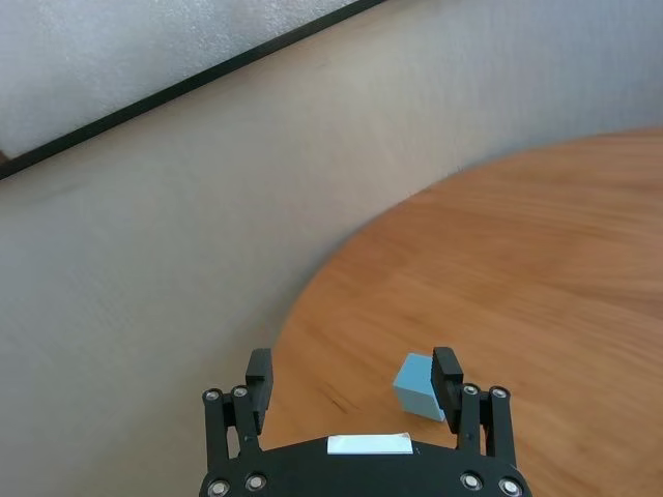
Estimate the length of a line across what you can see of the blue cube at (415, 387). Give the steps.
Actual span: about 4.3 cm
Edge pixels: (408, 354), (422, 415)
Span in the image = sqrt((422 - 408)^2 + (415 - 354)^2) = 63 px
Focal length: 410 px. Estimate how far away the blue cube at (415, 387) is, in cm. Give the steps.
Depth = focal length * actual span / span in the image = 410 * 4.3 / 63 = 28.0 cm
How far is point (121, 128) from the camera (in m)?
0.416
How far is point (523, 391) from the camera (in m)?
0.274
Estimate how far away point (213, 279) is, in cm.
51.4
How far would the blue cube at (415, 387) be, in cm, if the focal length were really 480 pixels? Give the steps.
Depth = focal length * actual span / span in the image = 480 * 4.3 / 63 = 32.8 cm
